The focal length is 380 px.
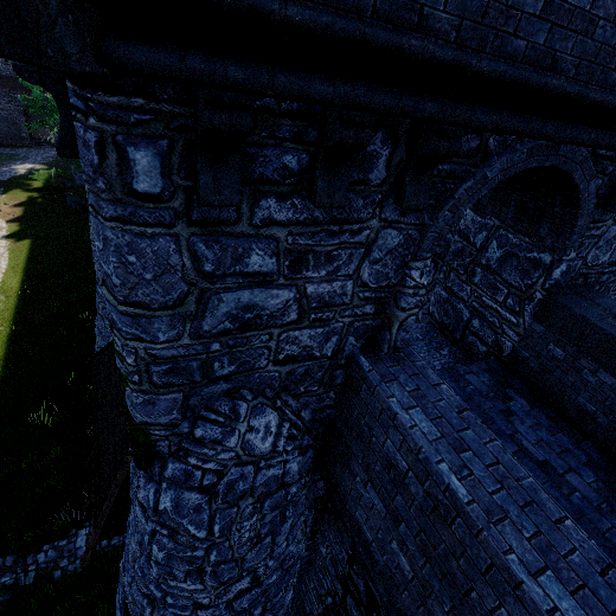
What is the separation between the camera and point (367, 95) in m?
2.83

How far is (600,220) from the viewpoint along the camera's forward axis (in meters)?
5.82

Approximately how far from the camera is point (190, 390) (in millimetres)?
4370

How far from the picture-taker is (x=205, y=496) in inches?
186

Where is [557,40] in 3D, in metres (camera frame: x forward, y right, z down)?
(3.11, 2.11, -2.25)

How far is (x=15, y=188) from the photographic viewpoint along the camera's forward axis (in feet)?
111

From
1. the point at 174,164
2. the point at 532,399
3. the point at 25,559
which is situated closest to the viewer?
the point at 174,164

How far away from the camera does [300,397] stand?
526 cm

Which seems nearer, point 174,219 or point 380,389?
point 174,219

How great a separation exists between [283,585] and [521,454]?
485cm

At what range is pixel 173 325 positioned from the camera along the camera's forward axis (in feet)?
12.5

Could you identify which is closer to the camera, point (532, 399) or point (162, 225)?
point (162, 225)

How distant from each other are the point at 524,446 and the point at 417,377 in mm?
2280

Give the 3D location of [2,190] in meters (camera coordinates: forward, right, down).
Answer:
(33.17, -24.84, -9.60)

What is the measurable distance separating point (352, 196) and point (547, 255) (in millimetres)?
4231

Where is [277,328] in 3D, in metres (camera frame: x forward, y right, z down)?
(4.37, -0.33, 0.24)

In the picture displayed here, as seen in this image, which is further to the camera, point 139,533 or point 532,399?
point 532,399

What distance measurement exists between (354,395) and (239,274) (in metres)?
2.49

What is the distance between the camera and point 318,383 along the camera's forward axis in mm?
5245

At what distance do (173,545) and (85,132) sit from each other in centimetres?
474

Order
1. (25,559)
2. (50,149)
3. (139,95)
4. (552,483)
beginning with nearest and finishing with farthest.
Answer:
(139,95), (552,483), (25,559), (50,149)

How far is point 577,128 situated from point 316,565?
9.61m

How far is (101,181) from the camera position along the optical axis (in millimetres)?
2980
